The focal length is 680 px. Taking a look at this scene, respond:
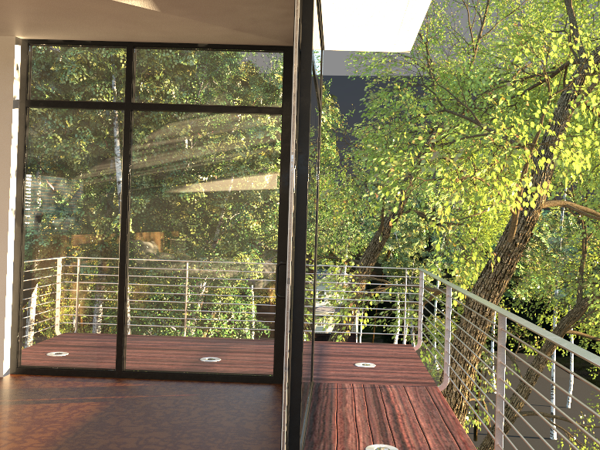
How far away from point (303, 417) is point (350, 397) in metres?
1.05

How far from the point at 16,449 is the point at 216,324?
1.81m

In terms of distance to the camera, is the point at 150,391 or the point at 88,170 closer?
the point at 150,391

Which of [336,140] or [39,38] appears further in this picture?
[336,140]

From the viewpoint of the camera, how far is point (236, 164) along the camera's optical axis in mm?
5053

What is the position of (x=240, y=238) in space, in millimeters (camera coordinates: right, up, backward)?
(-436, -102, -5046)

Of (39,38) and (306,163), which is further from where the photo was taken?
(39,38)

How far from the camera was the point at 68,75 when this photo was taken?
5.12m

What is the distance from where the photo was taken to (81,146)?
5.11 meters

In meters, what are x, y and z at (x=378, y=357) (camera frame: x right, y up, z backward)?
(0.70, -1.18, -6.08)

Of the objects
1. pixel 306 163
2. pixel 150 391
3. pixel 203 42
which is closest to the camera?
pixel 306 163

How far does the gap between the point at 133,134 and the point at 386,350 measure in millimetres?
3088

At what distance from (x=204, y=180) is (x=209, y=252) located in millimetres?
537

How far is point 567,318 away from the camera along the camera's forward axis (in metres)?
13.6

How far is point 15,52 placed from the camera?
5.05m

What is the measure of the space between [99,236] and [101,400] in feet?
4.11

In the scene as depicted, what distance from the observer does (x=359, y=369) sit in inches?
219

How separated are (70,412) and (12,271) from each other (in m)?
1.44

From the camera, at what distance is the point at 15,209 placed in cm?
513

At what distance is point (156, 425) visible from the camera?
3.94 metres

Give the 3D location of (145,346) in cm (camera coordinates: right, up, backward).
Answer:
(-114, -89, -509)

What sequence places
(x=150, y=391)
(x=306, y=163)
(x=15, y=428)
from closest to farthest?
(x=306, y=163) → (x=15, y=428) → (x=150, y=391)

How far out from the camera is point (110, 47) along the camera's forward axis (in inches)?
201
